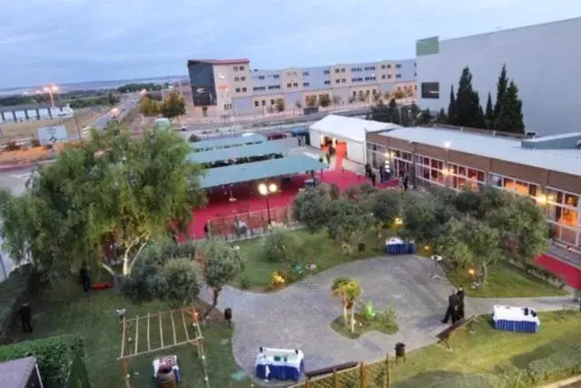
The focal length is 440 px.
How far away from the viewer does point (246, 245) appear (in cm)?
2094

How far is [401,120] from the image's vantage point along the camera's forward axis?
46969 mm

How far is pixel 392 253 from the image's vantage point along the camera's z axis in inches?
728

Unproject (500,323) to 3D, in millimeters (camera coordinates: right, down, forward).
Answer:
(5881, 3607, 12250)

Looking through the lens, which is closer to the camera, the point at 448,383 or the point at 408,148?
the point at 448,383

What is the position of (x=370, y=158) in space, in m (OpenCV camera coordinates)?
(6.18, -2.72, 33.66)

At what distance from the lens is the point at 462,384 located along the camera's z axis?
8531 millimetres

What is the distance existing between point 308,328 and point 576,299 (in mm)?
8509

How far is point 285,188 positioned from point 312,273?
13.5 m

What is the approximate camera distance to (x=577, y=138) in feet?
79.0

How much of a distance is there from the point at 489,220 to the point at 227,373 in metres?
9.35

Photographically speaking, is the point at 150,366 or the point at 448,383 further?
the point at 150,366

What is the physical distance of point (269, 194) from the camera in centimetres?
2908

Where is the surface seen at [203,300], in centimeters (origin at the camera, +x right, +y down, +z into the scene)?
(-312, 382, 1575)

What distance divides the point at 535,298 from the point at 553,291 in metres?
0.90

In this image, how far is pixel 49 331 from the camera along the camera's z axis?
14375mm

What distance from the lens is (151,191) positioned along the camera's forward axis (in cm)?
1519

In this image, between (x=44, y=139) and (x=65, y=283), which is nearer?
(x=65, y=283)

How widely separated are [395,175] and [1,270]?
77.3 feet

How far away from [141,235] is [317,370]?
8934mm

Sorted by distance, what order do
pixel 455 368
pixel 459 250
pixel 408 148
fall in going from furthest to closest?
1. pixel 408 148
2. pixel 459 250
3. pixel 455 368

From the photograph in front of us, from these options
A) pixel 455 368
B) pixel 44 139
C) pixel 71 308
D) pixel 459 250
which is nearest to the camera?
pixel 455 368

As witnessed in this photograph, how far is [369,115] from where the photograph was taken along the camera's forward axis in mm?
54344
